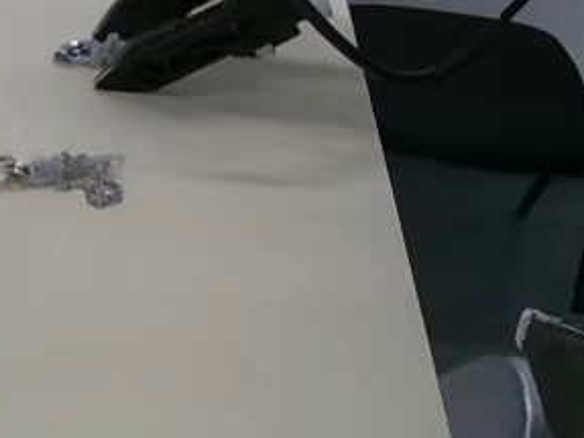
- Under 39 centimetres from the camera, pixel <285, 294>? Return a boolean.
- true
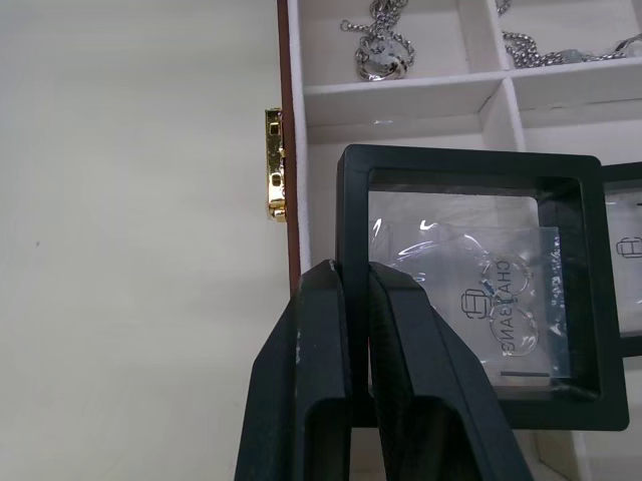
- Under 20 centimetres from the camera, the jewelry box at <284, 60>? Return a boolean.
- true
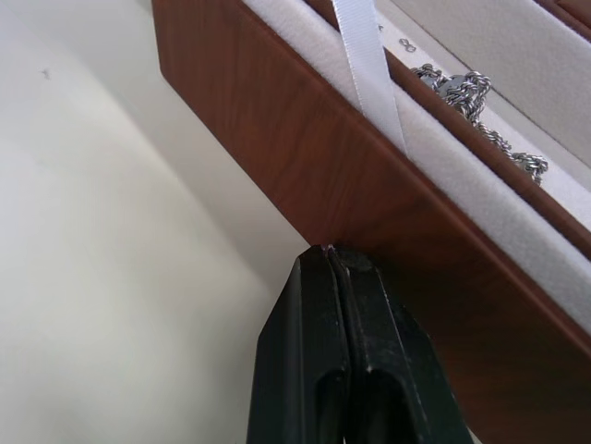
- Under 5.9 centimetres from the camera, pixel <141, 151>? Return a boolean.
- false
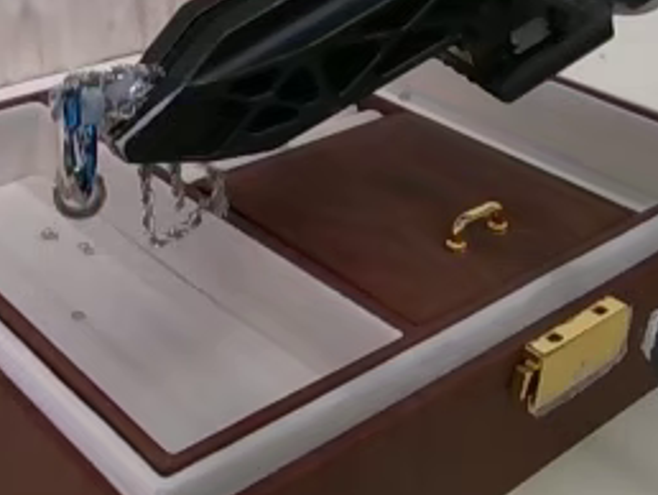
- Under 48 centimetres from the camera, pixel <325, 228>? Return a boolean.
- true
